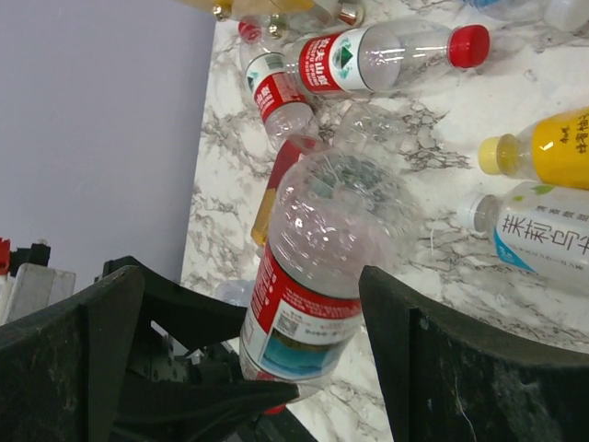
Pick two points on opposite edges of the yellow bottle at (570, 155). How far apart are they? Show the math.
Physical size ≈ 5.0 cm
Endpoints: (563, 113), (577, 188)
Apparent size = √((577 - 563)² + (188 - 113)²) = 76 px
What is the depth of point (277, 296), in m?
0.190
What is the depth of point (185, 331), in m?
0.269
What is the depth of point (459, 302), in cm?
36.1
